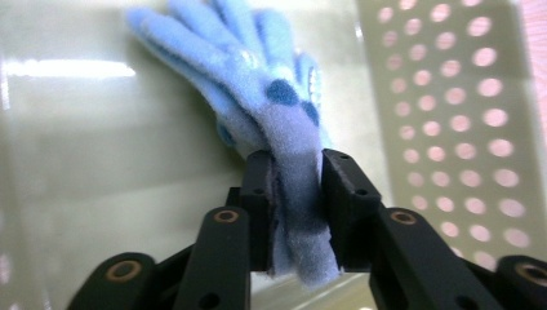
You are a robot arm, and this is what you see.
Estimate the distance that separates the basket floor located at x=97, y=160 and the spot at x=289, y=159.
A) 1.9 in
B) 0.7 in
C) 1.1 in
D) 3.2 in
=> D
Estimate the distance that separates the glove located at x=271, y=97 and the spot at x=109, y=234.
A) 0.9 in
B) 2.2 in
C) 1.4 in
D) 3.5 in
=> D
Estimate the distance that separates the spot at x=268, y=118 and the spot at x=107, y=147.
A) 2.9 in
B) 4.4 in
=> A
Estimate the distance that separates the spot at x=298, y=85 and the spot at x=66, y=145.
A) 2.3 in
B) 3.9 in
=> B
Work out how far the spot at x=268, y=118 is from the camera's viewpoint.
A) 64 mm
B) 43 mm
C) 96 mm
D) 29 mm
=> C
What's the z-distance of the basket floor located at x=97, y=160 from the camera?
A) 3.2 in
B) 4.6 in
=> B
